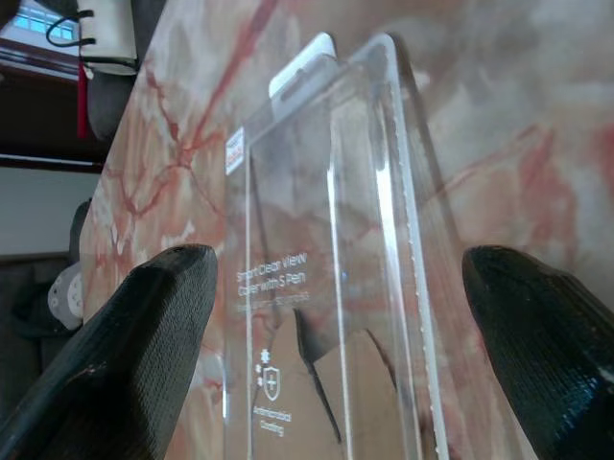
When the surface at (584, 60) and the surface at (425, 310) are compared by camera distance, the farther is the surface at (425, 310).
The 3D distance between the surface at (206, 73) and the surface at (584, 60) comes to 0.233 m.
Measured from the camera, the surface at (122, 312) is 0.066 m away.
